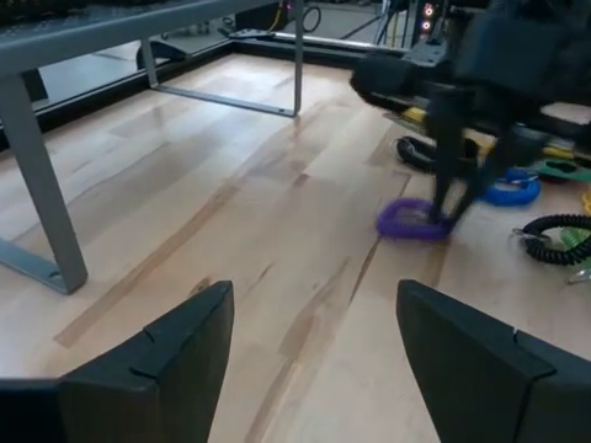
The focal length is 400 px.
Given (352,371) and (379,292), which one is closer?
(352,371)

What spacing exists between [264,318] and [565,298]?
17.7 centimetres

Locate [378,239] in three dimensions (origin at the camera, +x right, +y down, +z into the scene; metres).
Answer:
(0.057, 0.012, 0.279)

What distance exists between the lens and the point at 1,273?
0.780 ft

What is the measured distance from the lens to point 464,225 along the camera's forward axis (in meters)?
0.296

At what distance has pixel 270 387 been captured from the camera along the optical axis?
183 millimetres

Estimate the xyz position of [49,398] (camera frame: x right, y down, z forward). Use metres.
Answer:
(-0.022, 0.016, 0.034)

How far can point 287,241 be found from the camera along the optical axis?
0.274 meters

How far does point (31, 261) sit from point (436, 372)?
0.254 m

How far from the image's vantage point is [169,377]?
6.0 centimetres

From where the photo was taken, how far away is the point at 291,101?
1.636 ft

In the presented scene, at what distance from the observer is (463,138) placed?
0.254 meters

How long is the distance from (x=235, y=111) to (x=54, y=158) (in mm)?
200

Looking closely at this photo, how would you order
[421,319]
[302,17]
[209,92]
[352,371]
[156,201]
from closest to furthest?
[421,319]
[352,371]
[156,201]
[302,17]
[209,92]

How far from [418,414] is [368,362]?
1.26 inches

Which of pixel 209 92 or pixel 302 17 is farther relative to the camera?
pixel 209 92

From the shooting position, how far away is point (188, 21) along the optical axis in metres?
0.254
